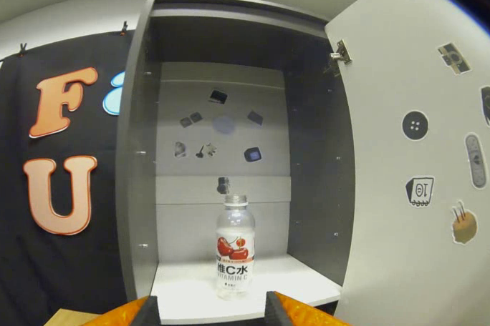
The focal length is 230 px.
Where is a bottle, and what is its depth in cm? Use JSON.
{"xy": [235, 249], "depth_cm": 35.5}
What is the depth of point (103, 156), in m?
0.73
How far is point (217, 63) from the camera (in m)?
0.60
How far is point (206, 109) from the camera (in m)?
0.60
